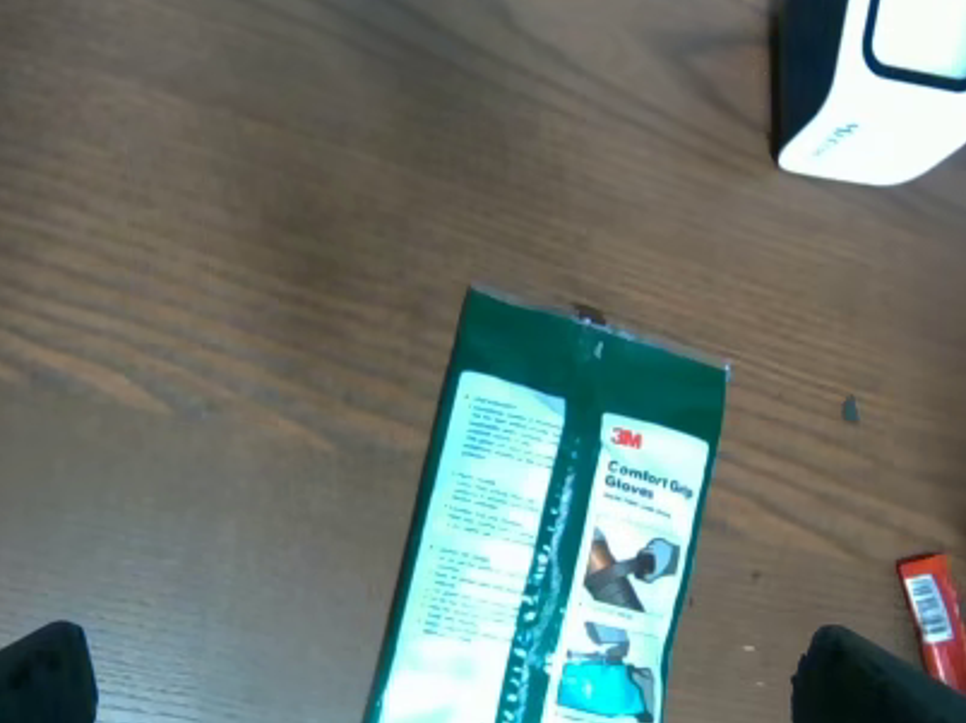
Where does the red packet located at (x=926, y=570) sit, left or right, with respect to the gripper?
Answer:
Right
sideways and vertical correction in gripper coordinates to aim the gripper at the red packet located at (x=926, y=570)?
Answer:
Right 256mm; down 191mm
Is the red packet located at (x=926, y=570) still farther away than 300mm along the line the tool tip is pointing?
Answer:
No
